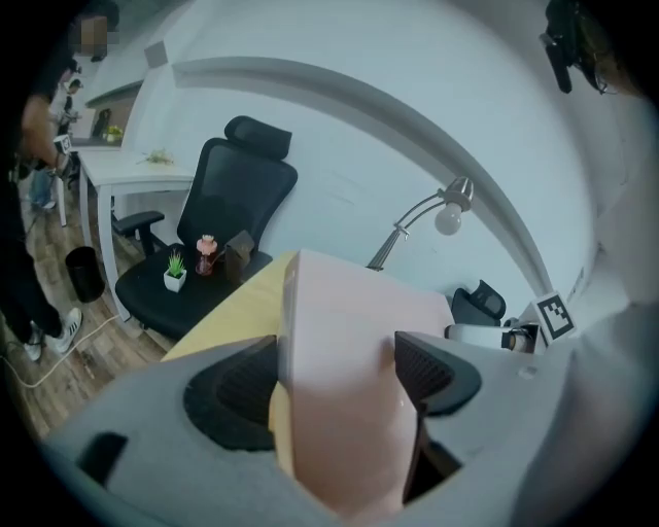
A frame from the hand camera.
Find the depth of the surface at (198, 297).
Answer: ~48.2 cm
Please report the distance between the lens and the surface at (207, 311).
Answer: ~46.7 cm
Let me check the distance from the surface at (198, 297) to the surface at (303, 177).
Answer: ~73.3 cm
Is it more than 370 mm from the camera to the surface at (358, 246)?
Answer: yep
